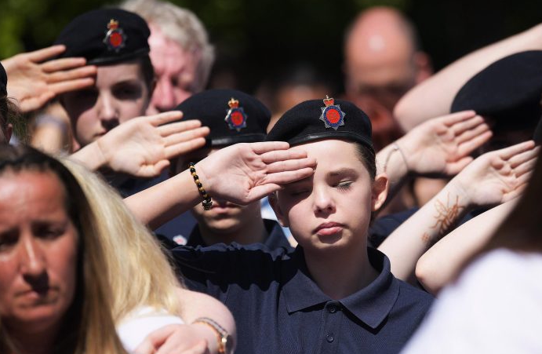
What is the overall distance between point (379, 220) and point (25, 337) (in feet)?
14.0

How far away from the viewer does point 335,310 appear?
6.47 metres

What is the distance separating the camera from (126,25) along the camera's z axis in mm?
8820

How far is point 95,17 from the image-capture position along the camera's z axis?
8768mm

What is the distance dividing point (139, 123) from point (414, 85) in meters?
6.21

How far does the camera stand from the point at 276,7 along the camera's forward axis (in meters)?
22.9

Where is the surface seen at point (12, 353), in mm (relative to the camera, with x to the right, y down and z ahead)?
(-573, 391, 4519)

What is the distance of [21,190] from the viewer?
4.39m

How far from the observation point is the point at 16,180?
14.5 ft

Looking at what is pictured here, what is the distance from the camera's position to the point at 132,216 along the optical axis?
5614mm

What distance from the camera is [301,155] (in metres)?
6.41

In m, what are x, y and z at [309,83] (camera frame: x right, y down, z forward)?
(0.36, -0.88, 19.17)

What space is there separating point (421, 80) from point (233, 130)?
622 centimetres

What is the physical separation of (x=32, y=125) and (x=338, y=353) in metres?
4.72

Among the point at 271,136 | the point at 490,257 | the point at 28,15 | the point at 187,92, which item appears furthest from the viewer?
the point at 28,15

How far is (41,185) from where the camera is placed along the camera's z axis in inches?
176

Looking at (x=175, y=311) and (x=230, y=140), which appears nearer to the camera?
(x=175, y=311)

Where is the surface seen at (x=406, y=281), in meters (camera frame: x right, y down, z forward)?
(0.50, 0.39, 7.55)

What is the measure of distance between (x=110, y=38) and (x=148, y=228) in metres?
2.27

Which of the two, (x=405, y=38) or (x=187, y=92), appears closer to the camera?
(x=187, y=92)

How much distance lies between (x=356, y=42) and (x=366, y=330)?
771 centimetres

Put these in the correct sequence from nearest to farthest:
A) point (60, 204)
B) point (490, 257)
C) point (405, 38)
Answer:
point (490, 257), point (60, 204), point (405, 38)

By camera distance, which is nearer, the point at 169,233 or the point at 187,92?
the point at 169,233
